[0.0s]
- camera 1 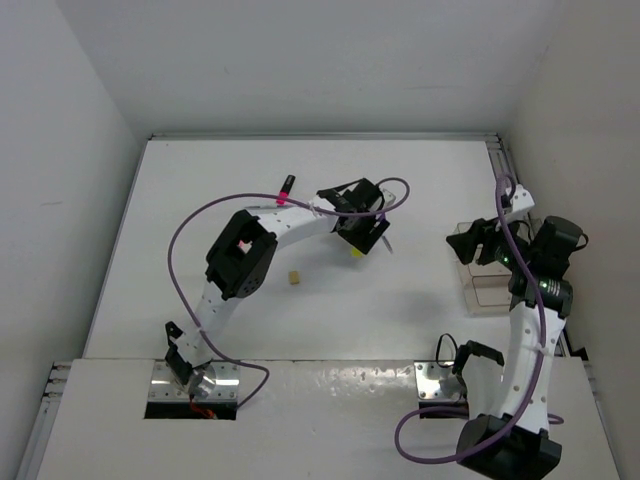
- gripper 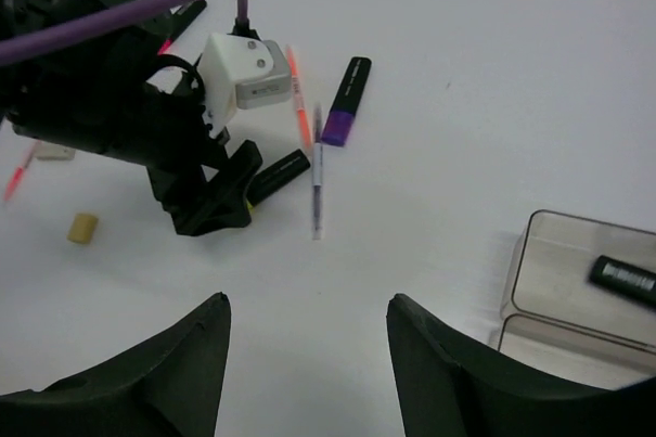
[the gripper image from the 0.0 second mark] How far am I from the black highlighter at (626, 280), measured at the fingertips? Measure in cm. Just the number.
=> 29.1
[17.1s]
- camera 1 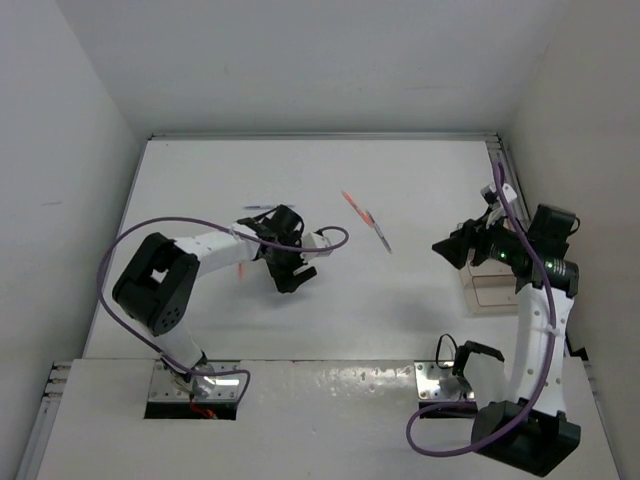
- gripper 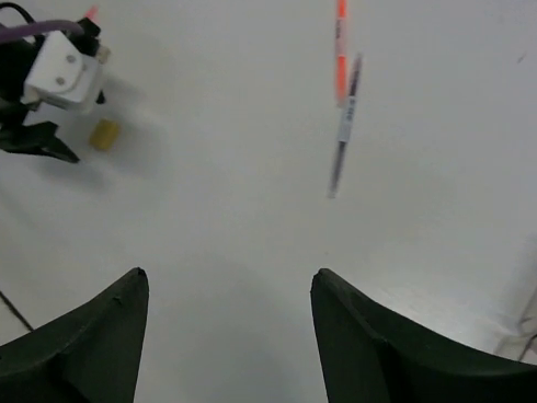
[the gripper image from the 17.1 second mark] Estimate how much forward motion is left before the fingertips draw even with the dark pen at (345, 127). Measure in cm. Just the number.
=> 24.9
